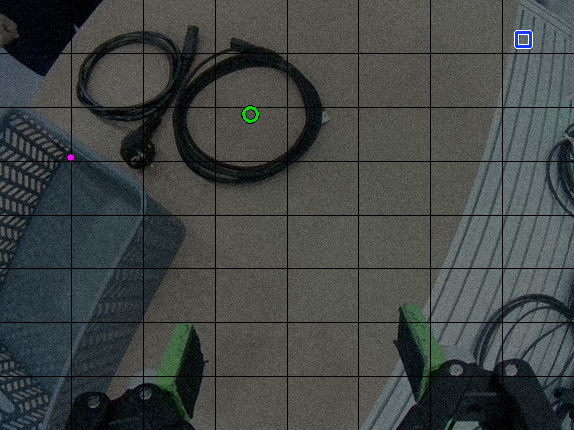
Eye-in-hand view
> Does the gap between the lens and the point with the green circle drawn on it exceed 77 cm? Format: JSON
{"result": false}
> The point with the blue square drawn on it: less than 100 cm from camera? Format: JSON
{"result": true}
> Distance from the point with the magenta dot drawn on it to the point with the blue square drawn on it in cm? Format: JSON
{"result_cm": 84.4}
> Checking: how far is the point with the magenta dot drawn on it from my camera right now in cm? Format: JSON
{"result_cm": 40.2}
